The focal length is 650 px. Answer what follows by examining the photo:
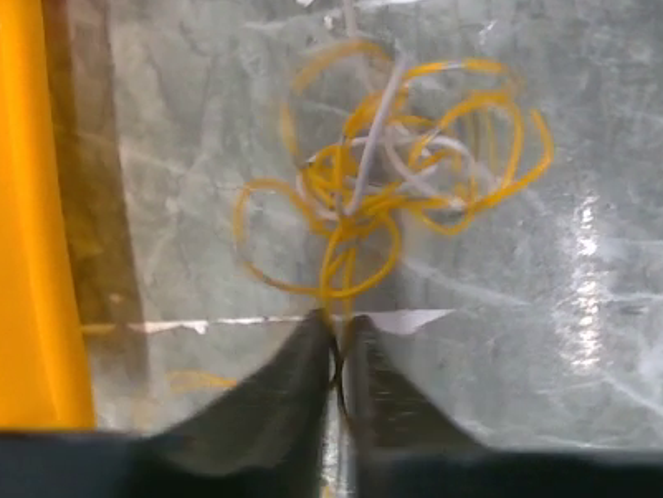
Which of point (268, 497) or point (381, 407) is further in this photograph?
point (381, 407)

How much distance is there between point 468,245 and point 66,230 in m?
0.109

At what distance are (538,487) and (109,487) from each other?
0.071 feet

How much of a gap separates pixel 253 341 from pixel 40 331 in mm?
54

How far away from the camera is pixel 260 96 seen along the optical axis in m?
0.168

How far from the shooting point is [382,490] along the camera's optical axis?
0.107 ft

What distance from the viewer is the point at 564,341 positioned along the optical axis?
0.167 metres

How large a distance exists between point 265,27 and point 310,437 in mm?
114

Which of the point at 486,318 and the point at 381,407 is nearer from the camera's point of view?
the point at 381,407

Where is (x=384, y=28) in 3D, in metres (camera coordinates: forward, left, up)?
(0.160, -0.013, 0.055)

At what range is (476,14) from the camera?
156mm

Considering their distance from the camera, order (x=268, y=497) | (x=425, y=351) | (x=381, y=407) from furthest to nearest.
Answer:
(x=425, y=351) → (x=381, y=407) → (x=268, y=497)

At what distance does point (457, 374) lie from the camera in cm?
17.2

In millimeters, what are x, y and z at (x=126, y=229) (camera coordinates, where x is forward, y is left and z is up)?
(179, 55, 5)

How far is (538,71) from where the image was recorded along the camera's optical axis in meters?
0.156

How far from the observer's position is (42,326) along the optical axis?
15.1 cm

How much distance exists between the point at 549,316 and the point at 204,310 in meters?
0.093

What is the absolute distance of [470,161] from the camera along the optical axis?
16.2 cm

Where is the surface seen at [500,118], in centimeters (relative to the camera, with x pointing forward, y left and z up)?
(16.0, -4.2, 3.3)

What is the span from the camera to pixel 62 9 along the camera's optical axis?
0.563 feet

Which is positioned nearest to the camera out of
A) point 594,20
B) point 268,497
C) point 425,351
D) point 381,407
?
point 268,497

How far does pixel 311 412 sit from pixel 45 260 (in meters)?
0.088

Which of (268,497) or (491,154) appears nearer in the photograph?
(268,497)
